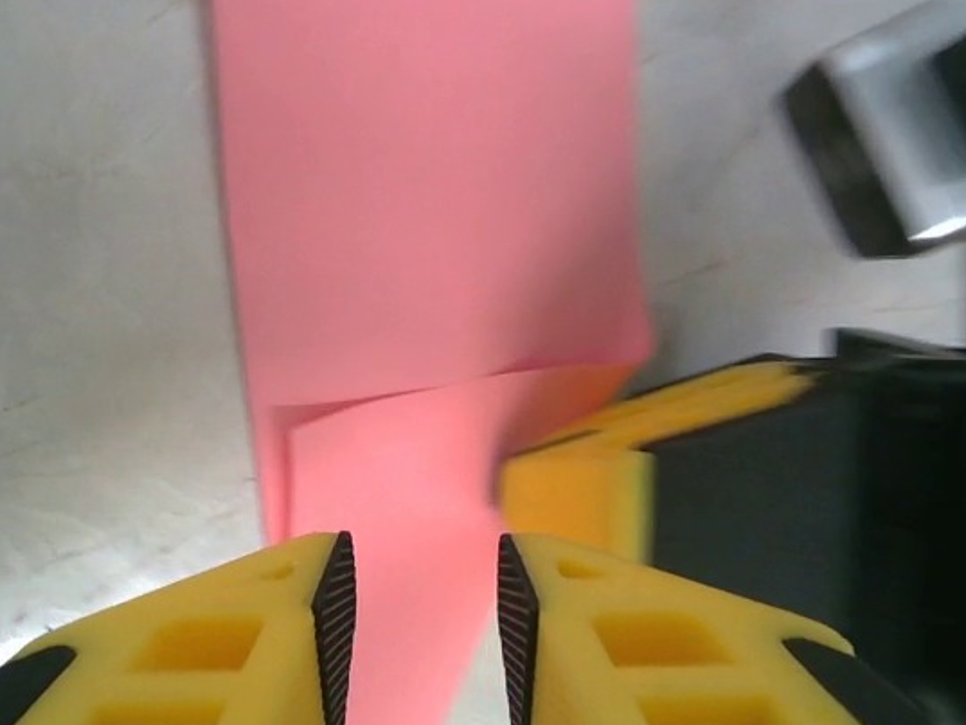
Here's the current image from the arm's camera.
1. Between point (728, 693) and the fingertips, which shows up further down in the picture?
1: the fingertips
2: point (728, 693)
2: point (728, 693)
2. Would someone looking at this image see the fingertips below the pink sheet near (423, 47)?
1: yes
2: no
1: yes
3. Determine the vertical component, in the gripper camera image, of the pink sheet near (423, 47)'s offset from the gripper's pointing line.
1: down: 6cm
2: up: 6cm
2: up: 6cm
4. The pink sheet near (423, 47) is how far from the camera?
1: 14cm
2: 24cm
1: 14cm
